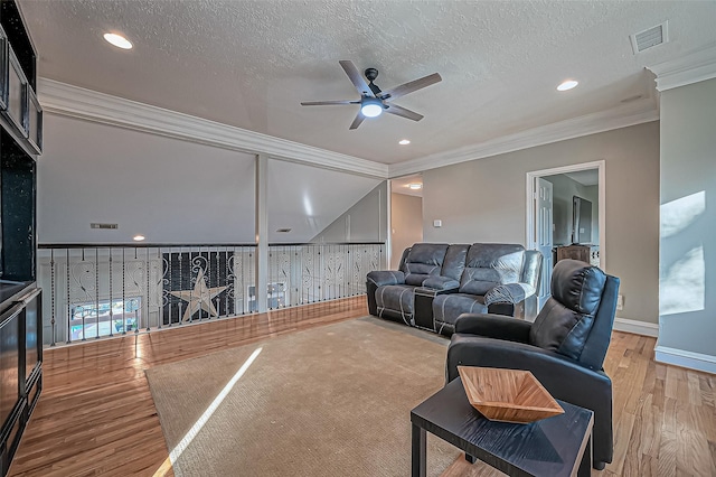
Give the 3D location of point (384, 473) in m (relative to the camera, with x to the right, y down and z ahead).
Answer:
(0.12, 1.11, 1.48)

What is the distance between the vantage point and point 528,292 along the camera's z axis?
11.4ft

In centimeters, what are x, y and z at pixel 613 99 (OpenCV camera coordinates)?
(279, -152, 342)

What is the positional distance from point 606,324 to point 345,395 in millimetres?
1627

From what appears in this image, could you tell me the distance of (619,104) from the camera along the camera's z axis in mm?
3562

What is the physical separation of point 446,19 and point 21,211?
10.4ft

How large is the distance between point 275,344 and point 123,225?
144 inches

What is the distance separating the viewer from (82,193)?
428 cm

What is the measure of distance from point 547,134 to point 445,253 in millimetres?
2150

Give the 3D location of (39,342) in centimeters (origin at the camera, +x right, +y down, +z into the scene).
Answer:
(-227, 74, 222)

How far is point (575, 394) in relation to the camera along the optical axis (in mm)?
1477

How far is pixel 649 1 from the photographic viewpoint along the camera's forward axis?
198 cm

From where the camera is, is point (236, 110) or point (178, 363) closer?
point (178, 363)

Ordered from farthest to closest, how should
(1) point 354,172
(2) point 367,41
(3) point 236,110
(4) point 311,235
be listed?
(4) point 311,235
(1) point 354,172
(3) point 236,110
(2) point 367,41

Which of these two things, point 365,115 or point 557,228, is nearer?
point 365,115

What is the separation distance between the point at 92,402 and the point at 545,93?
15.5ft

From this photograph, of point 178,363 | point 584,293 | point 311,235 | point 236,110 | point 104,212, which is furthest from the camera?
point 311,235

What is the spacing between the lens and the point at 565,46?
2436mm

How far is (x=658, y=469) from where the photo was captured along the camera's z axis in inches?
59.2

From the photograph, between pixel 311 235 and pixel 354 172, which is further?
pixel 311 235

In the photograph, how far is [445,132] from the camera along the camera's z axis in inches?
175

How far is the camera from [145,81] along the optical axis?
296 cm

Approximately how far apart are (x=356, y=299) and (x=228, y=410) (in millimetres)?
3692
